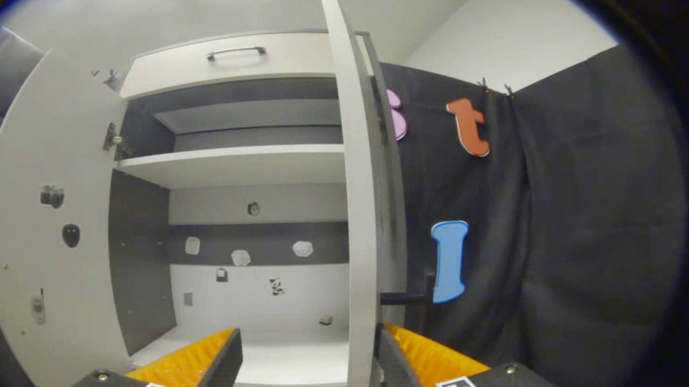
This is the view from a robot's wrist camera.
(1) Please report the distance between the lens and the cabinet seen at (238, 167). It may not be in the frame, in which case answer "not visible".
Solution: ~44.9 cm
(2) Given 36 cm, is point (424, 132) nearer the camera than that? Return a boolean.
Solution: False
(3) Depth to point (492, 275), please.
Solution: ~81.6 cm
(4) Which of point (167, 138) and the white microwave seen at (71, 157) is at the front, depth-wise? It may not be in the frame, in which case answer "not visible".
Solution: not visible
